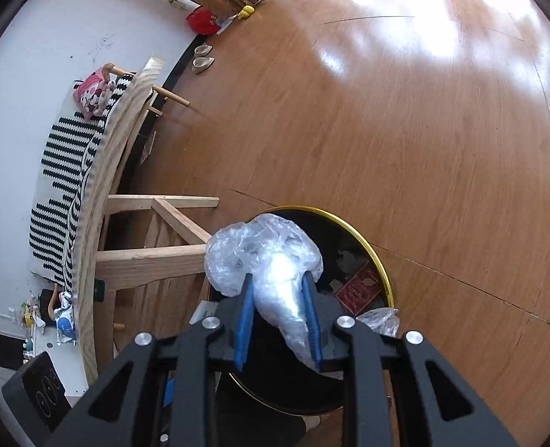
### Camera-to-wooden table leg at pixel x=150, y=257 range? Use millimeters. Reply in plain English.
The wooden table leg at pixel x=150, y=257 sits about 265 millimetres away.

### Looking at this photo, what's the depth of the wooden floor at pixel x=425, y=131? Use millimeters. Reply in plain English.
Looks like 383 millimetres.

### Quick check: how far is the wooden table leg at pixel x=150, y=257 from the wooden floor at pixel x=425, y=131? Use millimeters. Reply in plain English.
I'd say 563 millimetres.

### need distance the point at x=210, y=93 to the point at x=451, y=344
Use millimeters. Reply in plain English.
Best guess: 1388 millimetres.

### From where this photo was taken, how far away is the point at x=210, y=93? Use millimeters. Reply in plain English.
1049 millimetres, roughly.

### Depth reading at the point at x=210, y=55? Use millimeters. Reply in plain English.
Somewhere near 1264 millimetres.

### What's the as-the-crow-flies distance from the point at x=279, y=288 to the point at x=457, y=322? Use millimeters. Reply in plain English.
396 millimetres

